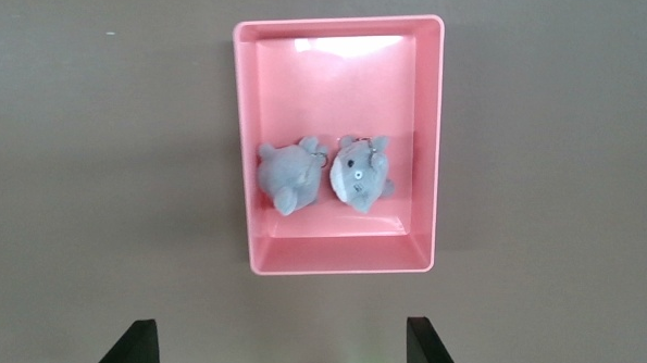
1. how much further does the gripper need to advance to be level with the plush toy at pixel (289, 173)
about 39.3 centimeters
